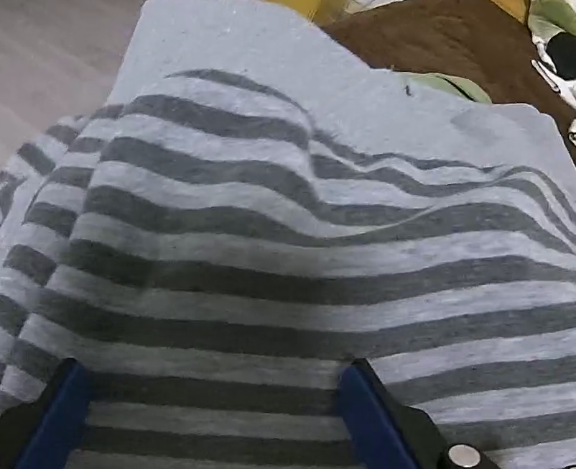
Please compute the straight-line distance between the surface at 44,16 and the surface at 472,275. I need it in centimeters. Digits only.
Answer: 136.4
Please compute the straight-line distance between the surface at 330,326 and the surface at 506,32. I need it in centimeters. Digits only.
Answer: 112.9
Please compute the straight-line distance between the surface at 82,63 and the surface at 16,437. I need it in centimeters. Digits only.
Answer: 109.8
Between the surface at 523,14 and the surface at 330,326, which is at greater depth?
Answer: surface at 523,14
